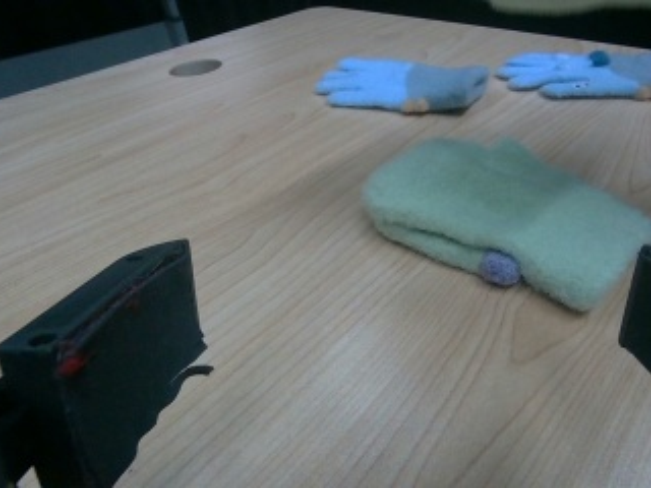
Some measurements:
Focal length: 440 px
Input: To crop the blue gloves located at (x=405, y=84) out of this picture while leaving the green gloves located at (x=505, y=218) in, which edge, right or left, should the crop come from? Format: JSON
Output: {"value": "left"}
Input: If the green gloves located at (x=505, y=218) rolls and bumps the blue gloves located at (x=405, y=84), does the blue gloves located at (x=405, y=84) get pushed left or right as the camera sees it? Format: JSON
Output: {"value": "left"}
